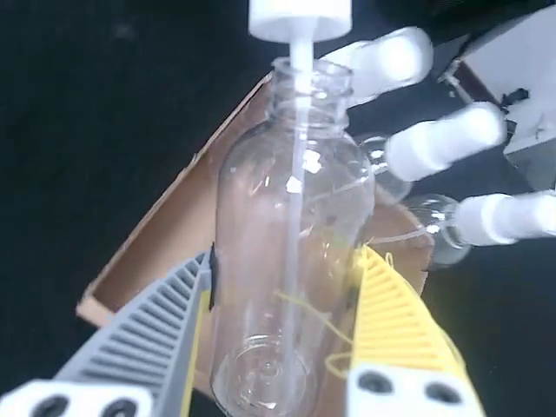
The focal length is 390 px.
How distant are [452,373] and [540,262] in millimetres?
355

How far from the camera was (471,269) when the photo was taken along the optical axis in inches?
12.81

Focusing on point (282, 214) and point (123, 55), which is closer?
point (282, 214)

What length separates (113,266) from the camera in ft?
0.605

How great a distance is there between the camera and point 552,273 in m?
0.365

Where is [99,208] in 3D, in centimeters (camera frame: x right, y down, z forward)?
(-9.2, 0.3, 21.6)

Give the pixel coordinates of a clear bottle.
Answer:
[287,200]

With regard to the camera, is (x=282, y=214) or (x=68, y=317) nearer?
(x=282, y=214)

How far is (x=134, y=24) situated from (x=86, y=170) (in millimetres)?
100

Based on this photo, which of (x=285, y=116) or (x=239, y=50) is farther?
(x=239, y=50)

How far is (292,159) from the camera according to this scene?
4.06 inches

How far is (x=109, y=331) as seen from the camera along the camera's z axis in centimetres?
8.7

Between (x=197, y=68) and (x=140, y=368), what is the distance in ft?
0.720

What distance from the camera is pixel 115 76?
0.781 ft

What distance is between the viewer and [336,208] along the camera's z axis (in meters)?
0.105

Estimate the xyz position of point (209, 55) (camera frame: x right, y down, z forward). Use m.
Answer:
(-0.039, -0.100, 0.268)

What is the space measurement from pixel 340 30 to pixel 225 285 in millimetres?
76

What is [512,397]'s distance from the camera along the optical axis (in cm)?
30.7
